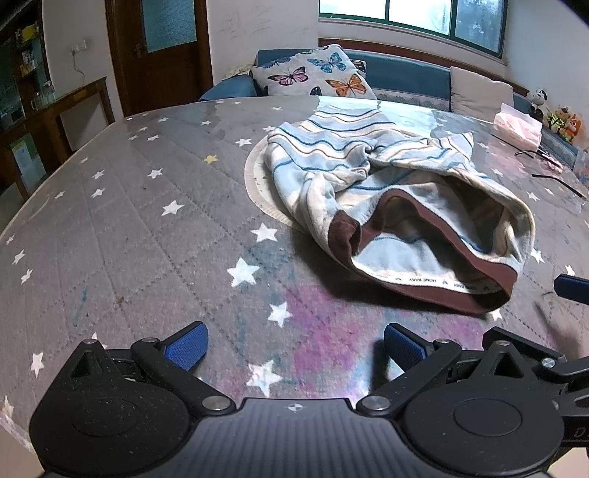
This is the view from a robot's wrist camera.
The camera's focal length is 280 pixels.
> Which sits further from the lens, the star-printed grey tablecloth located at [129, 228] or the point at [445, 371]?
star-printed grey tablecloth located at [129, 228]
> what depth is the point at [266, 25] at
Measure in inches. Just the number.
54.6
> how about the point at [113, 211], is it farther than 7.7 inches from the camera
yes
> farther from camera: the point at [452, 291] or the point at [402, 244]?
point at [402, 244]
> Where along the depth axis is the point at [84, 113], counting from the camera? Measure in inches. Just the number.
65.7
